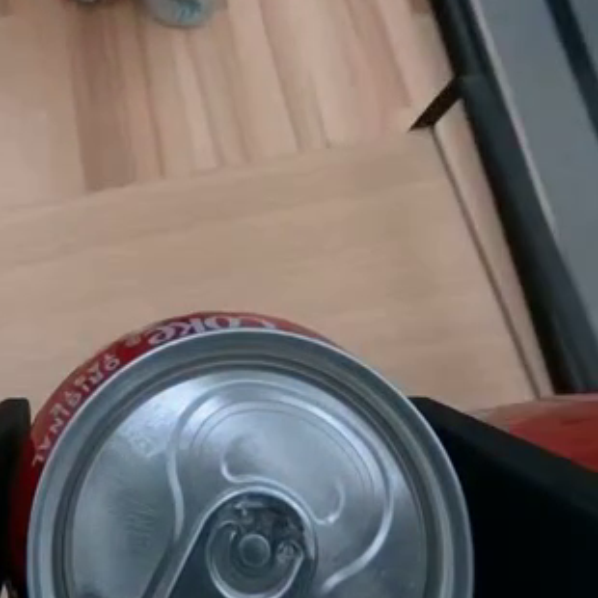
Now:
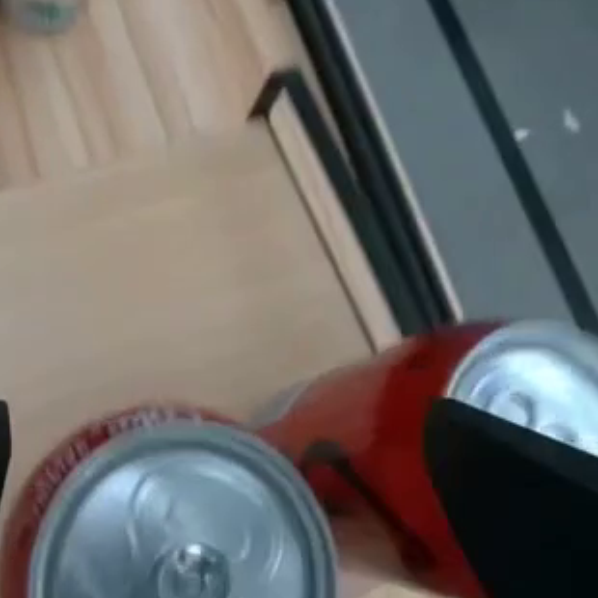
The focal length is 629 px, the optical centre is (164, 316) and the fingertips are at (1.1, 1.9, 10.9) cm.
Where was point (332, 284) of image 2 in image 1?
[494, 309]
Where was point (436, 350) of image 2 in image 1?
out of view
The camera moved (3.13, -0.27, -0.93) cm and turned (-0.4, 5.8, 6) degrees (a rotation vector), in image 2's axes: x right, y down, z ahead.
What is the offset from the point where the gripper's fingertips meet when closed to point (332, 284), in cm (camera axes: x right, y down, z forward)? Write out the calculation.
Match in image 1: (494, 309)
Lens distortion: small
Without the rotation = (494, 309) rotated by (0.4, -5.8, -6) degrees = (414, 275)
Disparity in x = 414 − 332 = 82 px
Pixels from centre = 414 − 164 = 250 px
Depth = (focal length × move right − pixels from centre × move ahead) ÷ disparity = (629 × 3.13 − 250 × (-0.93)) ÷ 82 = (1968.77 − (-232.5)) ÷ 82 = 2201.27 ÷ 82 = 26.8 cm
Right of the camera = (x − centre x) × depth ÷ focal length = (332 − 164) × 26.8 ÷ 629 = 7.2 cm
Down from the camera = (y − centre y) × depth ÷ focal length = (284 − 316) × 26.8 ÷ 629 = -1.4 cm
From the fingertips = (right, down, depth) − fingertips = (7.2, -1.4, 26.8) − (1.1, 1.9, 10.9) = (6.1, -3.3, 15.9) cm
Would the fingertips close on that exact spot? no
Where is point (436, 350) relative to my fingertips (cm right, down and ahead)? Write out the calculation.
Match in image 1: out of view, so can't triangulate
Depth by eye ≈ 13.9 cm
Right of the camera = (x − centre x) × depth ÷ focal length = (436 − 164) × 13.9 ÷ 629 = 6.0 cm
Down from the camera = (y − centre y) × depth ÷ focal length = (350 − 316) × 13.9 ÷ 629 = 0.8 cm
From the fingertips = (right, down, depth) − fingertips = (6.0, 0.8, 13.9) − (1.1, 1.9, 10.9) = (4.9, -1.1, 3.0) cm
Would the fingertips close on that exact spot? no
